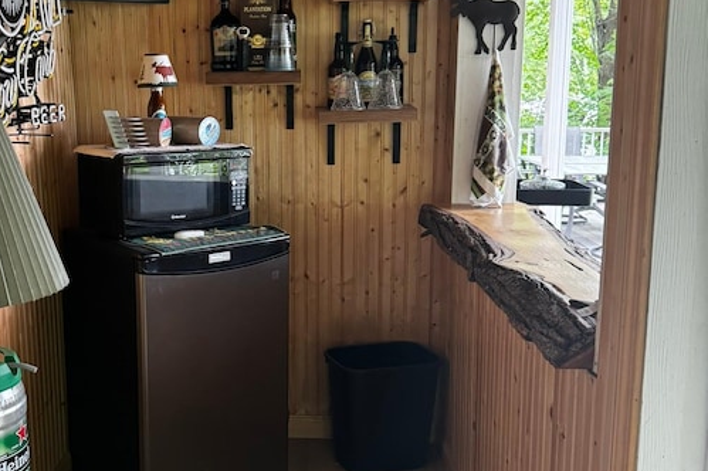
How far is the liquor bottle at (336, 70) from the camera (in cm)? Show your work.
Endpoints: (343, 37), (329, 108)
Real span ≈ 27.8 cm
Apparent span = √((343 − 329)² + (108 − 37)²) = 72 px
Focal length ≈ 820 px
Distance from the camera = focal length × real span ÷ apparent span = 820 × 27.8 ÷ 72 = 316.6 cm
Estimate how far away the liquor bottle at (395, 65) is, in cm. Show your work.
Endpoints: (394, 27), (400, 103)
Real span ≈ 29.2 cm
Apparent span = √((400 − 394)² + (103 − 27)²) = 76 px
Distance from the camera = focal length × real span ÷ apparent span = 820 × 29.2 ÷ 76 = 315.1 cm
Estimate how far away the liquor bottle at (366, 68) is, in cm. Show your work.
Endpoints: (366, 20), (366, 105)
Real span ≈ 33.0 cm
Apparent span = 105 − 20 = 85 px
Distance from the camera = focal length × real span ÷ apparent span = 820 × 33.0 ÷ 85 = 318.4 cm
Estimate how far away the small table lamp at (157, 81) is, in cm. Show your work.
Endpoints: (166, 54), (149, 117)
Real span ≈ 23.4 cm
Apparent span = √((166 − 149)² + (117 − 54)²) = 65 px
Distance from the camera = focal length × real span ÷ apparent span = 820 × 23.4 ÷ 65 = 295.2 cm
